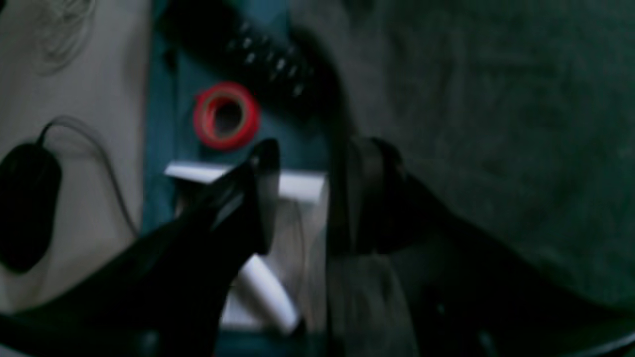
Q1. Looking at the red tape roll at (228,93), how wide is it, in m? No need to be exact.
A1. Around 0.05 m across.

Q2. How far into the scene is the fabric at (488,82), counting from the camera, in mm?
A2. It's 194 mm away.

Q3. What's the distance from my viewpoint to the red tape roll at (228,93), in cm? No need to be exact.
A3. 21 cm.

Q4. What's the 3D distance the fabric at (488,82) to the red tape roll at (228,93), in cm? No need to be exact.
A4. Estimated: 19 cm.

